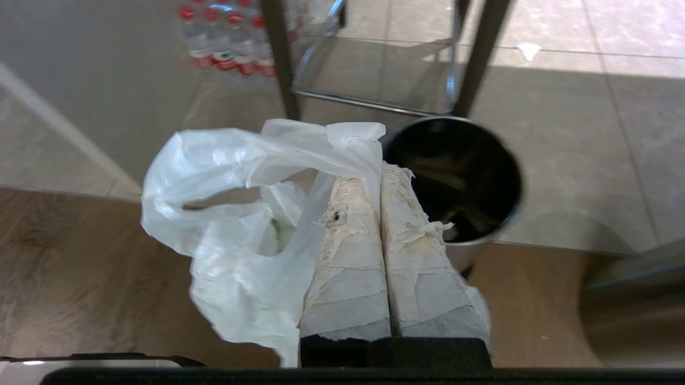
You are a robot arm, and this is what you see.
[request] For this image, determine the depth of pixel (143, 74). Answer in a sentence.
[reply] Measured from the camera, pixel (143, 74) is 74.3 cm away.
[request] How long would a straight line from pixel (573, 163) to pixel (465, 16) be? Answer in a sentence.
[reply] Pixel (573, 163) and pixel (465, 16) are 48.2 cm apart.
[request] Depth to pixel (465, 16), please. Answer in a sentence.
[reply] The camera is separated from pixel (465, 16) by 93.9 cm.
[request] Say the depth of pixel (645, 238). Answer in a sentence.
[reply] Seen from the camera, pixel (645, 238) lies at a depth of 72.2 cm.
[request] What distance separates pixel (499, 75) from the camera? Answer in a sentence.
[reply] The range from the camera to pixel (499, 75) is 95.2 cm.
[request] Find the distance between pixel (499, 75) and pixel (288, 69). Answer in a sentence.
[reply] The estimated distance from pixel (288, 69) to pixel (499, 75) is 59.7 cm.
